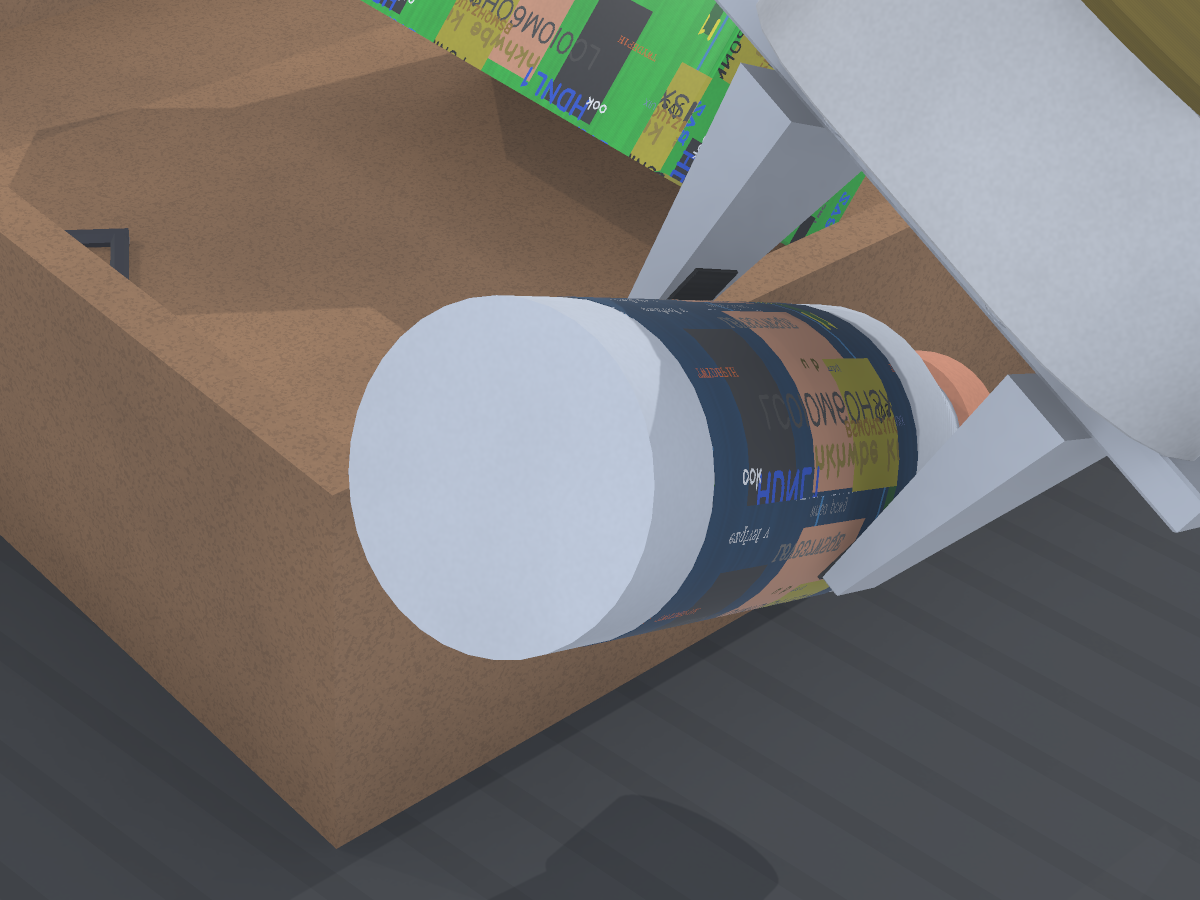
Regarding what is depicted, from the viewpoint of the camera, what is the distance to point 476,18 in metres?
0.526

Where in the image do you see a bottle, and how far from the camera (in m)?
[632,461], 0.273 m

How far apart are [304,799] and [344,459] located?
71mm

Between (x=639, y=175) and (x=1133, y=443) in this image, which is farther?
(x=639, y=175)

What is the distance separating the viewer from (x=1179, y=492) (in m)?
0.299

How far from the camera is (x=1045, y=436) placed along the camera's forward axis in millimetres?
298

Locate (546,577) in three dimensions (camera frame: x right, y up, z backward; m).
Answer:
(-0.006, -0.015, -0.280)

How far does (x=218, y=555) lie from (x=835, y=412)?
0.387 ft

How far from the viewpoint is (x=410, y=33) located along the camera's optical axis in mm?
631

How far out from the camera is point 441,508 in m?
0.288

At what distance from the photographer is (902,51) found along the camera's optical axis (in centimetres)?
29.6

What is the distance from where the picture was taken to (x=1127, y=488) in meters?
0.487

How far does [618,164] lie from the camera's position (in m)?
0.579

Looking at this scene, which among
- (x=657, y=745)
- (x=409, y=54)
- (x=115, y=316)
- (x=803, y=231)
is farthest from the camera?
(x=409, y=54)

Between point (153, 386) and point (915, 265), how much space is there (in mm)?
142

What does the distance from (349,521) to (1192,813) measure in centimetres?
16.3

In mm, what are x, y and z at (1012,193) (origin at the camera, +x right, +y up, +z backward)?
(51, 32, -289)

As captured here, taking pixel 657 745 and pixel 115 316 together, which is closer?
pixel 115 316
